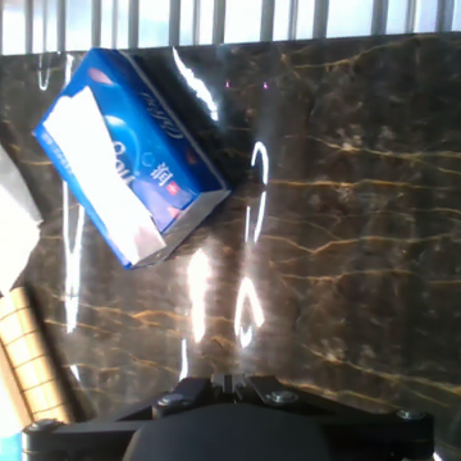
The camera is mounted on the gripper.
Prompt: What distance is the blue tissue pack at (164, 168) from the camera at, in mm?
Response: Maybe 402 mm.

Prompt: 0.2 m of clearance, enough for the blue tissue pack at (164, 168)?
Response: yes

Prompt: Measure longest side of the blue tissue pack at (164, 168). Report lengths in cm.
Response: It comes to about 14.4 cm.

